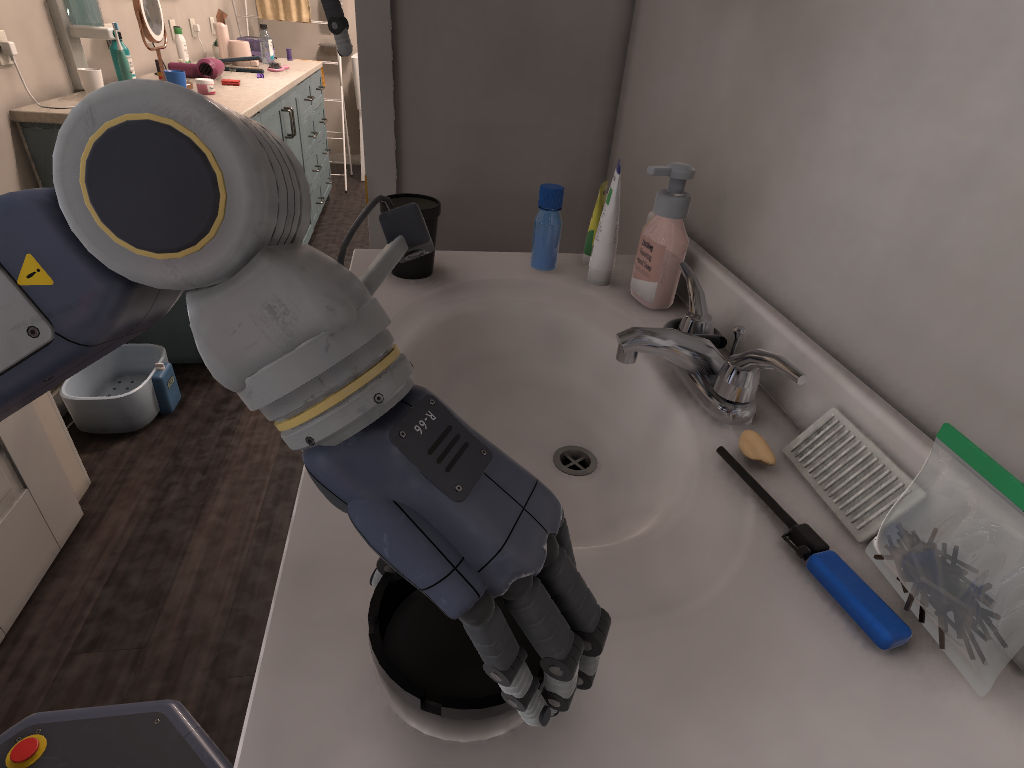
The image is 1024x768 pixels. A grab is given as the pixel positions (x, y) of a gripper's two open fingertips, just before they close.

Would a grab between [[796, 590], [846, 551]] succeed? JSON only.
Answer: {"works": true}

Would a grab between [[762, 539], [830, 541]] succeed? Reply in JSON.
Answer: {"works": true}

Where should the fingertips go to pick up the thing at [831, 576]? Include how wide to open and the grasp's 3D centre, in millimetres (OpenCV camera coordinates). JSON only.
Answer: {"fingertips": [[787, 570], [831, 544]], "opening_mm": 55, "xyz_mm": [227, 132, 429]}

